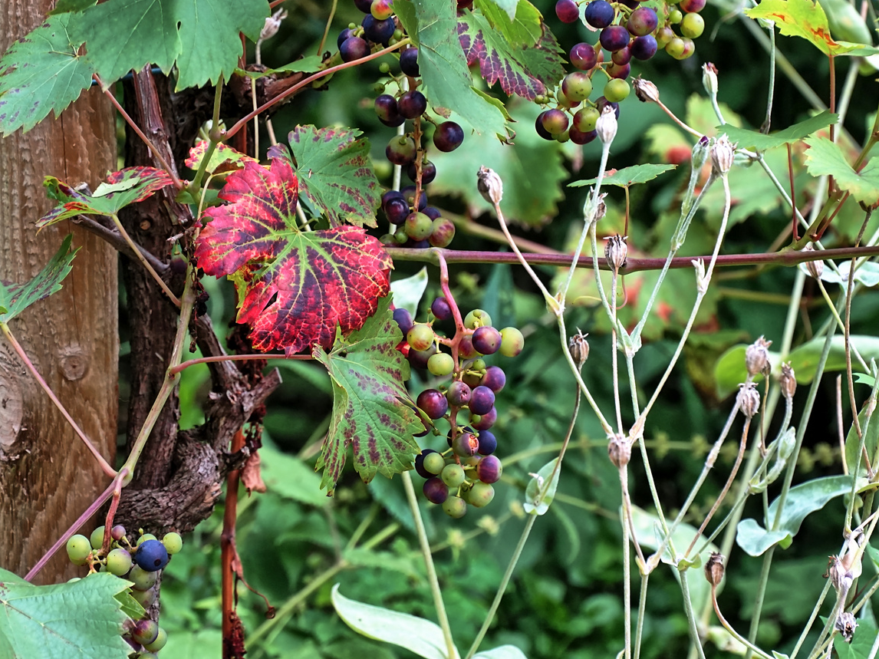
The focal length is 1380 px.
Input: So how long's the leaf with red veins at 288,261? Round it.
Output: 0.08 metres
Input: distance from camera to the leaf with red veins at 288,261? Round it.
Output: 0.60 metres
